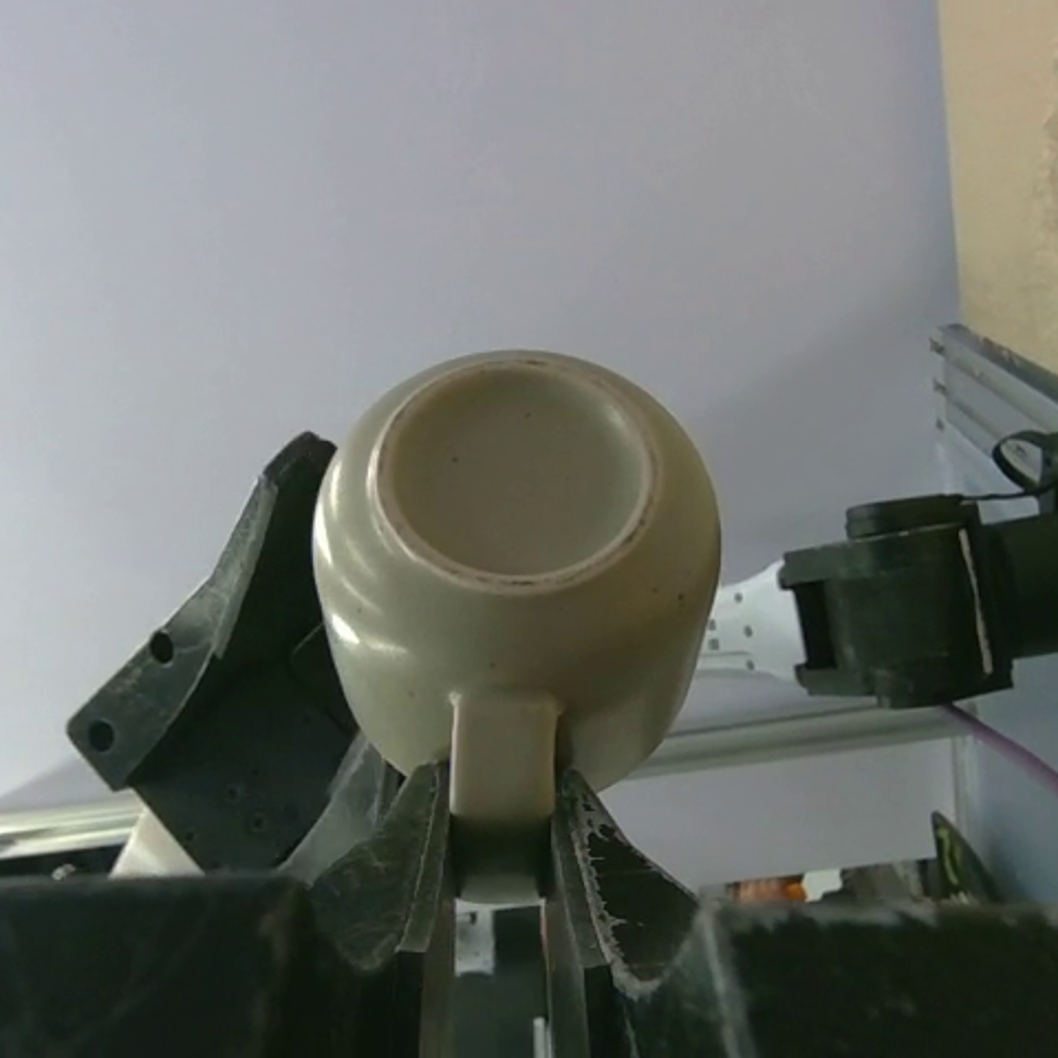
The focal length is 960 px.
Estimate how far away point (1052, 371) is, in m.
0.505
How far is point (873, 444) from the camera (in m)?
0.698
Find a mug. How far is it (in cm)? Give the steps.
Position in the image: (514, 541)
Opposite edges: (327, 634), (718, 536)
Span in pixels = sqrt((718 - 327)**2 + (634 - 536)**2) = 403 px
Actual span ~ 5.8 cm
Depth = focal length * actual span / span in pixels = 960 * 5.8 / 403 = 13.8 cm
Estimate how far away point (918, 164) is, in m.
0.620
